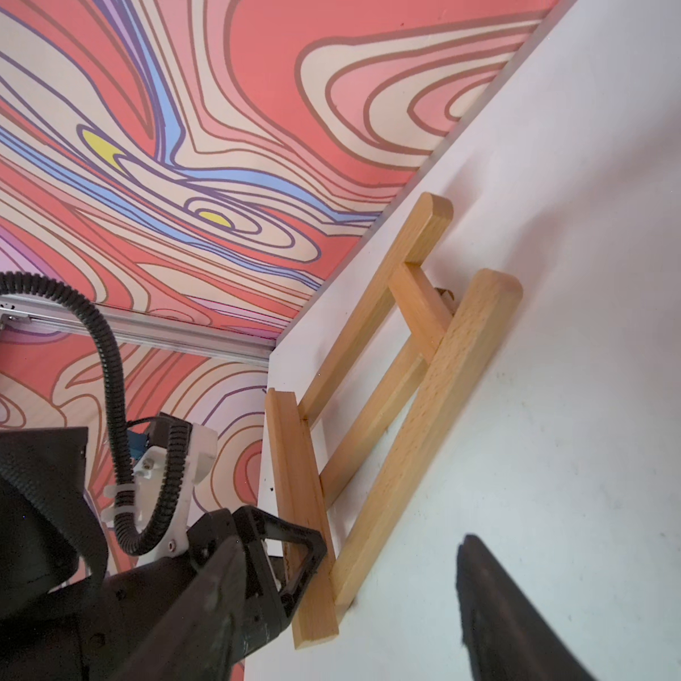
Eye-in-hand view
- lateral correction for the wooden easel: Right.
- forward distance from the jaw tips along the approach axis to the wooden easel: 0.11 m.
